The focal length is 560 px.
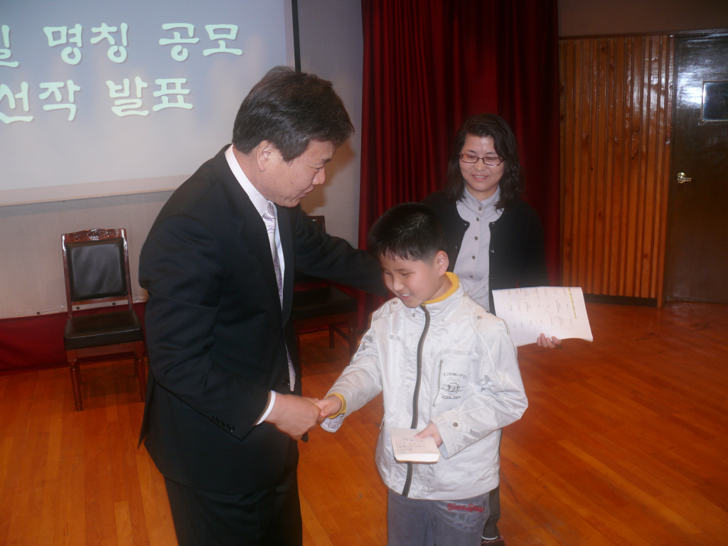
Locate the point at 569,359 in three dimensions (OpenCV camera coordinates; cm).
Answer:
(137, 58, 376)

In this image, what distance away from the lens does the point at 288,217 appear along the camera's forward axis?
1.55 metres

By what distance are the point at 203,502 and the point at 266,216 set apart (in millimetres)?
717

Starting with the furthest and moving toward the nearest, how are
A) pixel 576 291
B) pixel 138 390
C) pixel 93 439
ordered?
pixel 138 390 > pixel 93 439 > pixel 576 291

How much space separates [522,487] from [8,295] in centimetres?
343

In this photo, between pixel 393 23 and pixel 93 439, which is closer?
pixel 93 439

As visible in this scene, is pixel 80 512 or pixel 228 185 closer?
pixel 228 185

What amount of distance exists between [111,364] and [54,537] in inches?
76.2

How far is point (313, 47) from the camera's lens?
13.7ft

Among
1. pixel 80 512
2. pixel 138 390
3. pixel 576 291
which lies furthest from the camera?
pixel 138 390

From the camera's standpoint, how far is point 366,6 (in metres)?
4.14

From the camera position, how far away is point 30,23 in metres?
3.25

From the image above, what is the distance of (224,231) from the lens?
123 centimetres

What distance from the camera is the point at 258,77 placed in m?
3.73

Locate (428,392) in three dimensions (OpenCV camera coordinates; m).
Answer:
(0.16, 0.31, 1.44)

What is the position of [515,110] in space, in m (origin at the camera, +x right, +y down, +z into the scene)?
(1.20, -1.29, 4.46)

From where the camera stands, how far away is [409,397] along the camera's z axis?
4.79 ft

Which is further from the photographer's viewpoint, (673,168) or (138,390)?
(673,168)

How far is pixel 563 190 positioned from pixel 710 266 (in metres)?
1.35

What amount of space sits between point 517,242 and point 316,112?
1.01 meters

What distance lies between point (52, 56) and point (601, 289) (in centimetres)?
444

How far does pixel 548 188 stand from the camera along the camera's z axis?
4633mm

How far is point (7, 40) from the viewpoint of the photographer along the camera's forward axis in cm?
324
